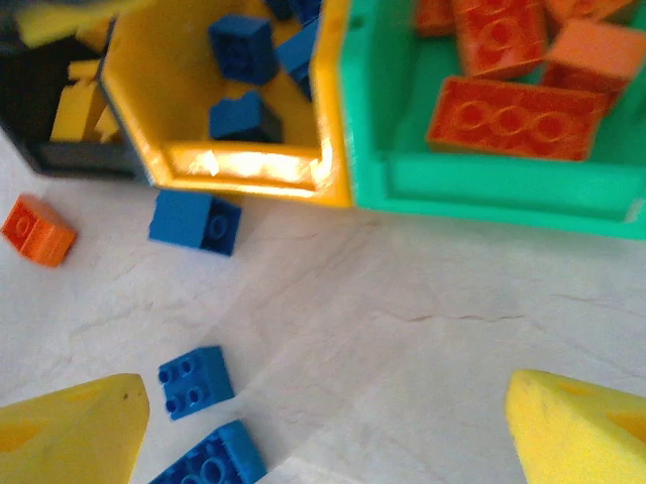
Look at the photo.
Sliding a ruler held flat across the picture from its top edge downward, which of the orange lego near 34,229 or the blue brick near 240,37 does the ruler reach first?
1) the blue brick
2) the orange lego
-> 1
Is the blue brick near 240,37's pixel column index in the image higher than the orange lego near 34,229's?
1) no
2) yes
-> 2
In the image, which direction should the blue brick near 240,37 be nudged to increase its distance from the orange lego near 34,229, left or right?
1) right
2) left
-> 1
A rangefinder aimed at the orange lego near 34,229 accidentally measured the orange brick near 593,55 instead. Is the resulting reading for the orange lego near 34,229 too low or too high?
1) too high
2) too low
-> 2
